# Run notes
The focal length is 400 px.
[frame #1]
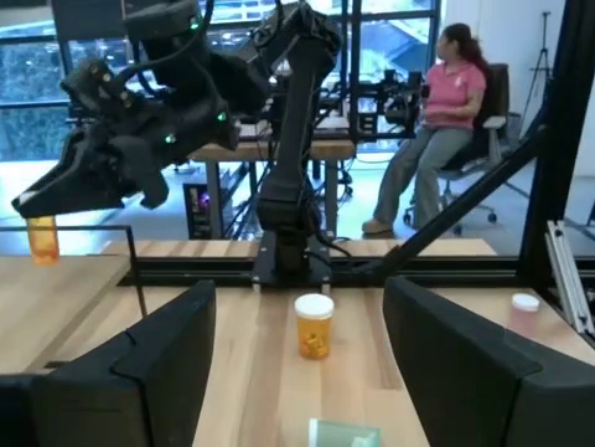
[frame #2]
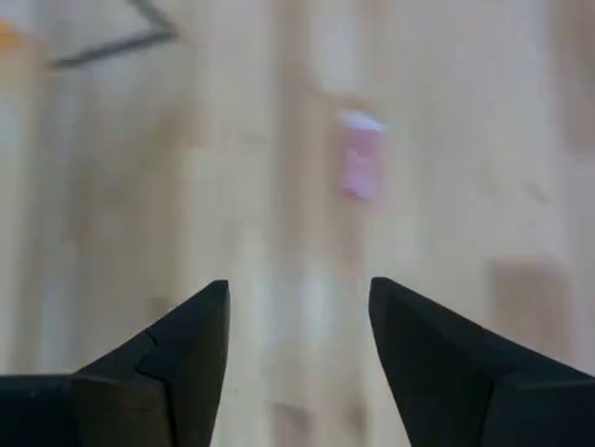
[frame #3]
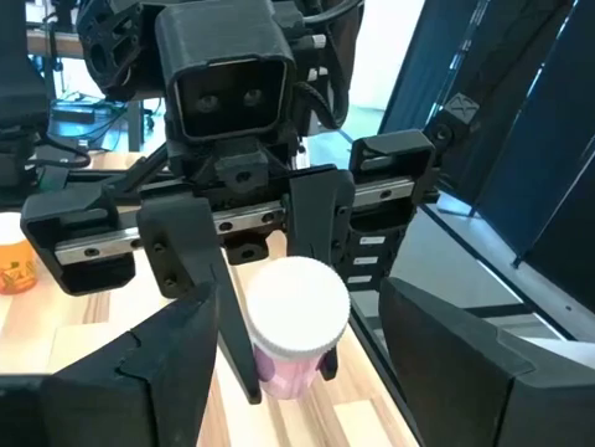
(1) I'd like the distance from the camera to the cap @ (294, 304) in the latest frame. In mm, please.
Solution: 102 mm
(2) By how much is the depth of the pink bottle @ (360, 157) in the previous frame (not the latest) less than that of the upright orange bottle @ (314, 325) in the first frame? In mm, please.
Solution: 130 mm
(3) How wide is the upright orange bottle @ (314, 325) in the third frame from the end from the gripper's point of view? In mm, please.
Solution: 37 mm
